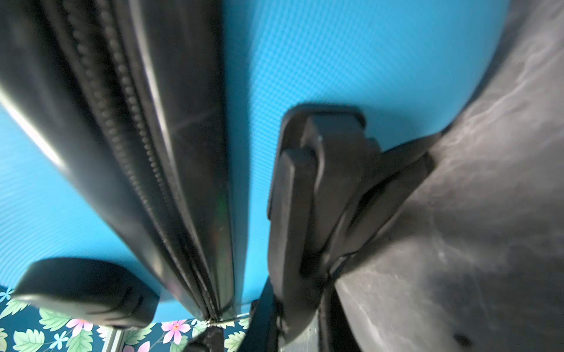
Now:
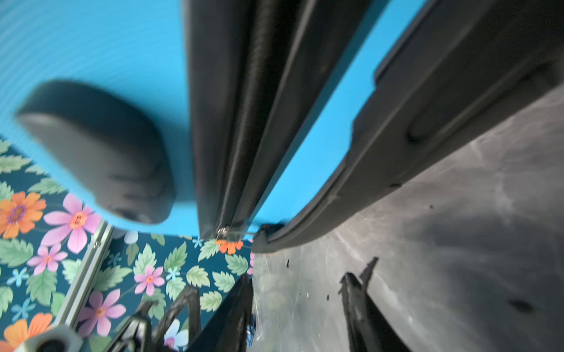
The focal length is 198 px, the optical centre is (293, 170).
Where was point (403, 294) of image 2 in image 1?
[382, 328]
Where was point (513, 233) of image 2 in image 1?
[447, 266]
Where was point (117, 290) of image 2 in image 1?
[147, 343]
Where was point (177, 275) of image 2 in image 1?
hidden
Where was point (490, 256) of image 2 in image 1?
[436, 290]
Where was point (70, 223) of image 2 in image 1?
hidden
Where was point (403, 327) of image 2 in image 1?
out of view
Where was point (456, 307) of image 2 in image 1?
[420, 343]
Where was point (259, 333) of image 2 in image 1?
out of view
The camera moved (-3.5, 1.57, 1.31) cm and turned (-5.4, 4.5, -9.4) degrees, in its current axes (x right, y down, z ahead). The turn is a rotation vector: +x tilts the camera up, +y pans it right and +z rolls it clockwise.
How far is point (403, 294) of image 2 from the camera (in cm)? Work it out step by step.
Match in image 1: (382, 328)
Lens distortion: small, but non-square pixels can throw off triangulation
Depth ≈ 11.5 cm
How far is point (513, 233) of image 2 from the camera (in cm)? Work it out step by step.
Match in image 1: (447, 266)
Lens distortion: small
With the camera's turn undone = (447, 266) rotated by (5.4, -4.5, 9.4) degrees = (403, 260)
Shift in x = 403 - 513 = -110 px
Pixels from centre = 403 - 293 = 110 px
Depth = (focal length · move right - pixels from centre · move ahead) / shift = (198 · (-3.5) - 110 · 1.31) / (-110) = (-693 - 144.1) / (-110) = -837.1 / (-110) = 7.6 cm
